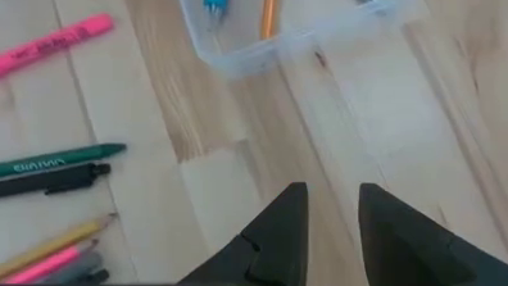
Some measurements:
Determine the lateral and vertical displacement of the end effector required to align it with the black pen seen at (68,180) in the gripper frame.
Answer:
In the gripper's frame, pointing the fingers straight at the black pen seen at (68,180) calls for a shift of 14.5 centimetres to the left and 6.0 centimetres down.
